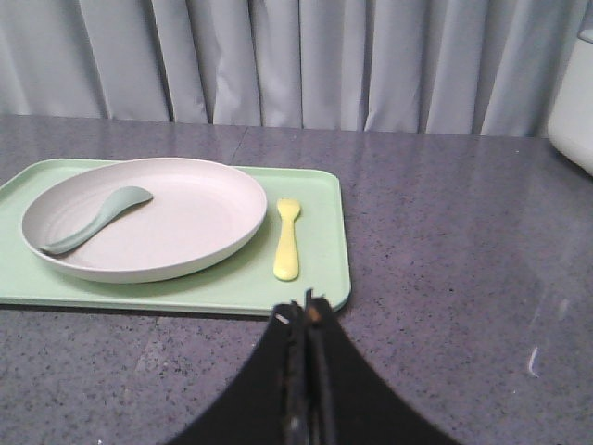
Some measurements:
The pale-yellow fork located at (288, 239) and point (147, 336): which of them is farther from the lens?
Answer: The pale-yellow fork located at (288, 239)
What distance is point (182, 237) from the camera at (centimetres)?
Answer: 44.1 cm
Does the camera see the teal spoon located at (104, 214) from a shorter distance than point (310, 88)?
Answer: Yes
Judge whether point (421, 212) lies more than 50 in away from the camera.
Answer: No
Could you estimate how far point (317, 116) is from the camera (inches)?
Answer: 29.2 in
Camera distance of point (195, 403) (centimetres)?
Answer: 28.3 cm
